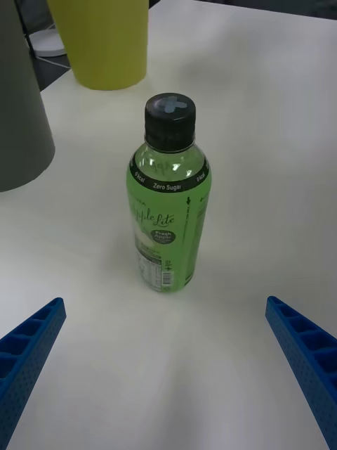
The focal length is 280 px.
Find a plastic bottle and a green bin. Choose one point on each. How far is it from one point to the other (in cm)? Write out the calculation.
Plastic bottle: pixel (167, 204), depth ≈ 18.5 cm
Green bin: pixel (102, 39), depth ≈ 48.6 cm
Difference across the image ≈ 33.8 cm
Depth difference = 48.6 − 18.5 = 30.1 cm
Distance = √(difference across the image² + depth difference²) = √(33.8² + 30.1²) = 45.3 cm
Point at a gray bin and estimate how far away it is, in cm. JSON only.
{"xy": [17, 105], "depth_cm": 33.5}
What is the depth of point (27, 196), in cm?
39.5
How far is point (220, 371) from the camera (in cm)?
26.3
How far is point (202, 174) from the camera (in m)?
0.186
